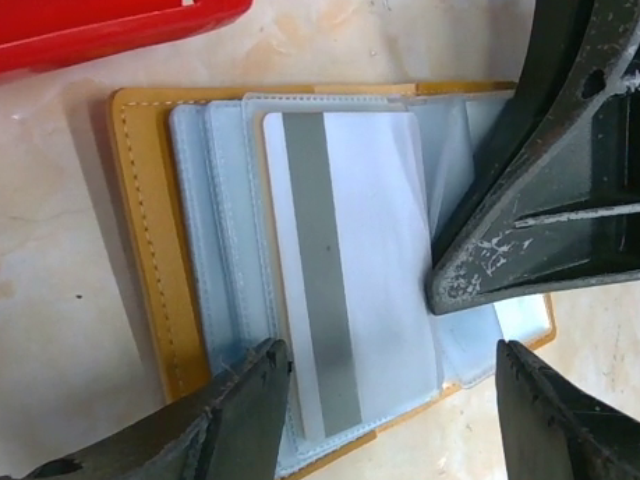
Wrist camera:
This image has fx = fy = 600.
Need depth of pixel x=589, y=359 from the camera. 0.255 metres
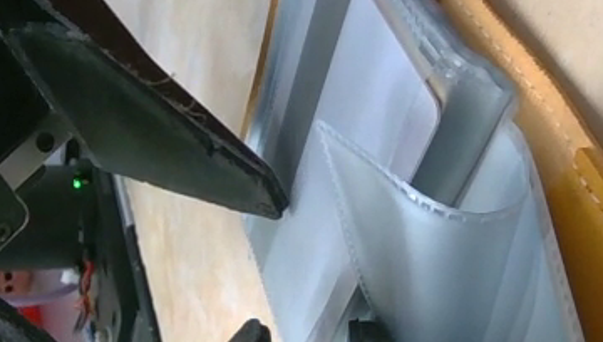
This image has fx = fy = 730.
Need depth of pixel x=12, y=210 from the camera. 0.202 metres
